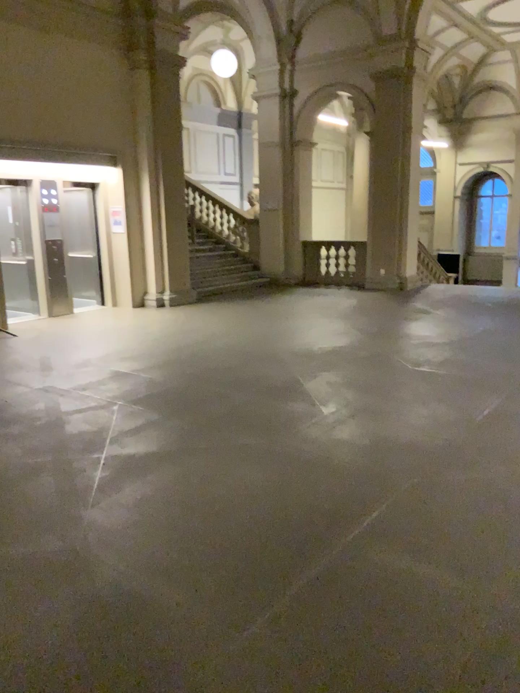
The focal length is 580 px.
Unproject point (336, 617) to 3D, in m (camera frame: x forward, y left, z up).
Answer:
(2.26, -0.30, -1.09)

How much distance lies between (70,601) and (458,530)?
1.82 metres

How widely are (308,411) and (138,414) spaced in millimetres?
1361

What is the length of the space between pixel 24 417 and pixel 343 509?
9.05 feet

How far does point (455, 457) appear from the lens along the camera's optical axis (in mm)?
3717

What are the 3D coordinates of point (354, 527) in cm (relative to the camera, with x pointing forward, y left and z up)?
(290, -48, -95)

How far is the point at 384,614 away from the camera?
7.43 feet

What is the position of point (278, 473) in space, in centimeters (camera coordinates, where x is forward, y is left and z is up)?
(354, -12, -83)

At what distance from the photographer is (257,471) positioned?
358 cm

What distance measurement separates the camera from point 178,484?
134 inches

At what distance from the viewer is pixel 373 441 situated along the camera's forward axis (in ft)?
13.1

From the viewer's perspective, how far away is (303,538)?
282cm

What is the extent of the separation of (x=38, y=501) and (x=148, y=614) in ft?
4.09

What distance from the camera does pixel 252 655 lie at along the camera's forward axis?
206 cm

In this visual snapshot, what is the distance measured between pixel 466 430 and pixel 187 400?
7.37ft

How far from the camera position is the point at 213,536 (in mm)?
2861

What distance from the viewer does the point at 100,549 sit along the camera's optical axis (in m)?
2.75

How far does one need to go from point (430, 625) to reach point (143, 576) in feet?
3.97
